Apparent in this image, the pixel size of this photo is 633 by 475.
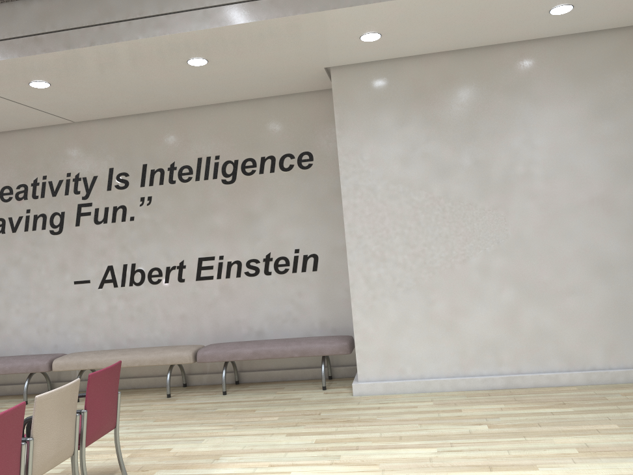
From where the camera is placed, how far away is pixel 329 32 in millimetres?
5126

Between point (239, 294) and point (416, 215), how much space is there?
253cm

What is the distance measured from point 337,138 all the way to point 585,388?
3.54m

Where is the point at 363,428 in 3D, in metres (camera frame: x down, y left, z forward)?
(1.67, -0.41, 5.02)

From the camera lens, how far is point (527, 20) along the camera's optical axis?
5.26m

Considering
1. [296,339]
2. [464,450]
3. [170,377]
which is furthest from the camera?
[170,377]

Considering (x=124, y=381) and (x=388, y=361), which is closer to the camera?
(x=388, y=361)

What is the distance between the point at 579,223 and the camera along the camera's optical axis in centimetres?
579

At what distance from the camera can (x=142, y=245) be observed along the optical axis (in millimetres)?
7455

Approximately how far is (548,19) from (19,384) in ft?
25.0

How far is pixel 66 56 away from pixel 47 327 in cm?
400

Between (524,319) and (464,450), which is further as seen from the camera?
(524,319)

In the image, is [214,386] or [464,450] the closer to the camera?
[464,450]

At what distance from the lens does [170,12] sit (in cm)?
488

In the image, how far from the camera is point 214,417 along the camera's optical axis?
19.0 ft

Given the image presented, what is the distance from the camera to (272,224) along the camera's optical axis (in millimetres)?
7173

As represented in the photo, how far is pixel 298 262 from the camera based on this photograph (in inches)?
280

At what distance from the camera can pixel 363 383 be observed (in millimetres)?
6085

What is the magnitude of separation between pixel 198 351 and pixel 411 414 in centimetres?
273

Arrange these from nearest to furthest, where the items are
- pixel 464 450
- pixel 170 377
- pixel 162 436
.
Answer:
pixel 464 450, pixel 162 436, pixel 170 377

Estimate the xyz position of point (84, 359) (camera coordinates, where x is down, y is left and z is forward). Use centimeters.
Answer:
(147, 280, 698)

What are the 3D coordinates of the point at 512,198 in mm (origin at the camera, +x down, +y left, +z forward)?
(-396, -2004, 5890)

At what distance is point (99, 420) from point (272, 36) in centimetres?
343
